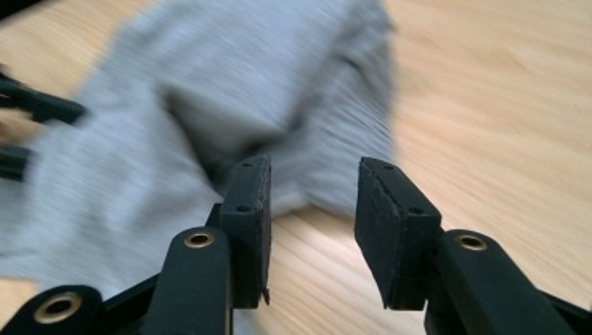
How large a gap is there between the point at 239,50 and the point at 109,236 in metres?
0.129

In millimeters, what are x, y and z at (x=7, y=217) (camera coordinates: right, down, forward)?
(-186, 32, 217)

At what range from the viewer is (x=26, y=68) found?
0.330 meters

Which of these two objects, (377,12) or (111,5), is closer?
(377,12)

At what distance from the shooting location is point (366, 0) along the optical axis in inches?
8.29

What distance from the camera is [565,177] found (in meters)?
0.195

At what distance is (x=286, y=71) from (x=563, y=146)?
0.168 metres

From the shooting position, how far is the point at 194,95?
198 millimetres

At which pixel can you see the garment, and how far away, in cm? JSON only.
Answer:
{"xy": [212, 119], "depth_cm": 19.7}

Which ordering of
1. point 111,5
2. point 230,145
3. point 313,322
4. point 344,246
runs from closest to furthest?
point 313,322 → point 344,246 → point 230,145 → point 111,5

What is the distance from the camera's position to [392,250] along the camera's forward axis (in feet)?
0.263

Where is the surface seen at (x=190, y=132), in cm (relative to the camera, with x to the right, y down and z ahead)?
(-6.4, -2.1, 20.8)

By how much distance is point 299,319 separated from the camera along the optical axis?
6.45 inches

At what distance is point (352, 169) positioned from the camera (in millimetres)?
194

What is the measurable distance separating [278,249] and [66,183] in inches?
5.24

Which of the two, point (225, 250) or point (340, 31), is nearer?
point (225, 250)

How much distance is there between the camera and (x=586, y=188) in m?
0.190

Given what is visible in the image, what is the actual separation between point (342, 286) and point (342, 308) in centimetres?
1.1
